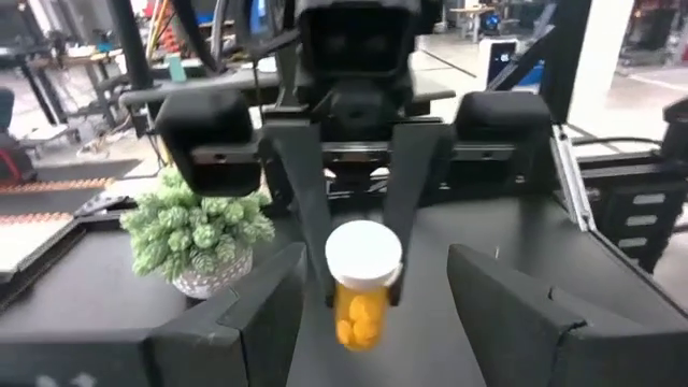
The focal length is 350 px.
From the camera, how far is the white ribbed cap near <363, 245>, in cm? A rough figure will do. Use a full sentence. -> The camera is separated from the white ribbed cap near <363, 245> by 12 centimetres.
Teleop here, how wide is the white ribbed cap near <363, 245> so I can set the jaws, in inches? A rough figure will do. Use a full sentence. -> From the image, the width of the white ribbed cap near <363, 245> is estimated at 1 inch.
